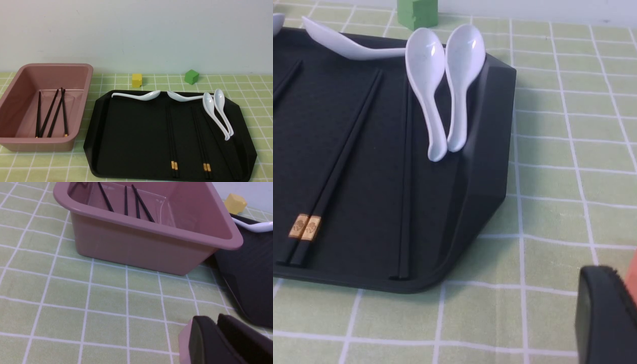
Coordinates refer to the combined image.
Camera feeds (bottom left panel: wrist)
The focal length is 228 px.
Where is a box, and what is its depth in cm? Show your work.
Pixel: (151, 245)
Edges: (73, 228), (237, 228)
Size in the image = 237 - 73 = 164 px
Physical size ~ 20.8 cm
Depth = focal length * physical size / size in the image = 228 * 20.8 / 164 = 28.9 cm
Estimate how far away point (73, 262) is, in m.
0.299
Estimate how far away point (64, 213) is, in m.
0.369
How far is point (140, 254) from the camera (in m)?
0.298
